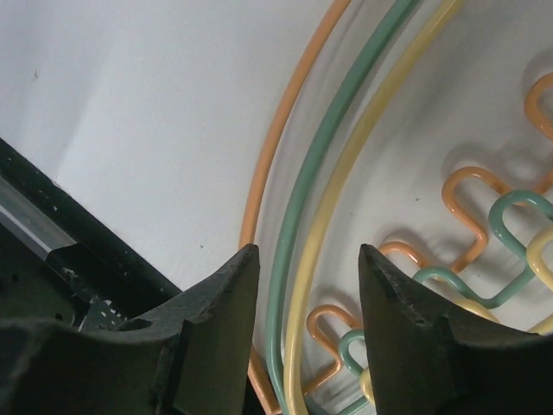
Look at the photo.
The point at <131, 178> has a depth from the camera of 22.4 centimetres.
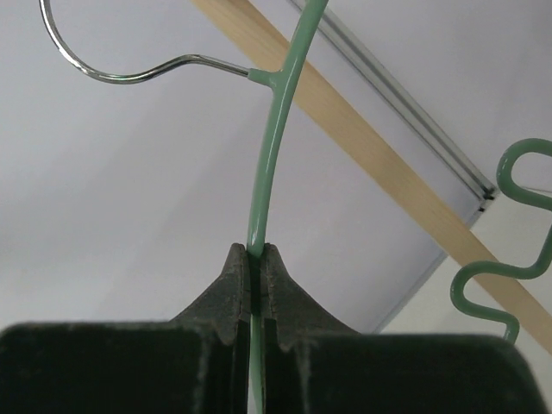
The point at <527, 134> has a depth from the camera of 54.2 centimetres.
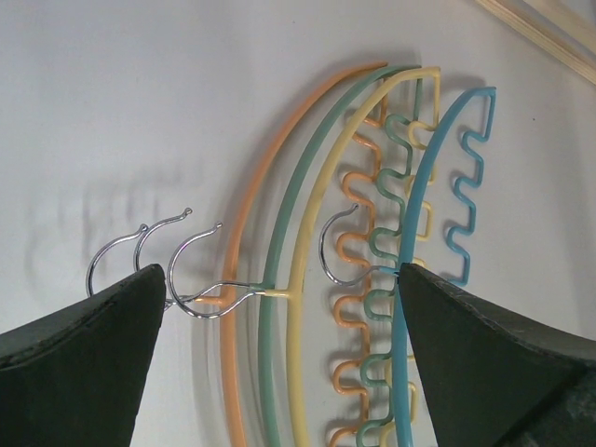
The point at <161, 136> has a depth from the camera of 25.3 centimetres.
